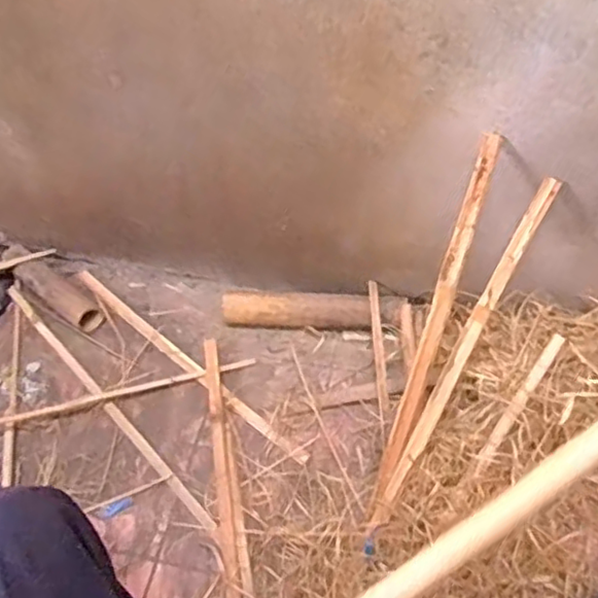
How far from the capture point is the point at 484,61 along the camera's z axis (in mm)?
813

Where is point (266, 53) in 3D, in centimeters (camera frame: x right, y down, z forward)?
(-4.1, -31.9, 88.3)

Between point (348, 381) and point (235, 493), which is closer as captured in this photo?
point (235, 493)

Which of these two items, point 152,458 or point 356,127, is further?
point 152,458

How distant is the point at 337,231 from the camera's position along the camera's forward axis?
3.667ft

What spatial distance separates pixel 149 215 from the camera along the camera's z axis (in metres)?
1.244

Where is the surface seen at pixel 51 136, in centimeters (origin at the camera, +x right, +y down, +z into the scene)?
(-39.6, -25.9, 109.7)

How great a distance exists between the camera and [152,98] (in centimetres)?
98.7

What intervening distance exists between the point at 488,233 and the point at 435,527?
0.444m

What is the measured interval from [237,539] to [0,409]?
0.509m

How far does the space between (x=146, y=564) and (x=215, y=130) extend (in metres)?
0.683

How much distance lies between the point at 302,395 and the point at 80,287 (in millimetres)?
512

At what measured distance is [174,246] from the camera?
1.295 metres

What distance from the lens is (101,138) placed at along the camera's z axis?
107.6 cm

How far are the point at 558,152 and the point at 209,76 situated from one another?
493mm

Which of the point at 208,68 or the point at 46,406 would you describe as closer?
the point at 208,68

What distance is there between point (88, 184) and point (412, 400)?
0.699 m

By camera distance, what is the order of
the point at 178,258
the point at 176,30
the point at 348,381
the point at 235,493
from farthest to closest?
the point at 178,258 > the point at 348,381 > the point at 235,493 > the point at 176,30

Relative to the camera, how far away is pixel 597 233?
1.002 m

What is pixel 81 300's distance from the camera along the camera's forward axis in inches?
51.62

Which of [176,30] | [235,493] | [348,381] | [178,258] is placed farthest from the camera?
[178,258]

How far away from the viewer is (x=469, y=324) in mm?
911

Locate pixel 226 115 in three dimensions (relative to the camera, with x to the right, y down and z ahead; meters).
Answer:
(-0.104, -0.265, 0.984)
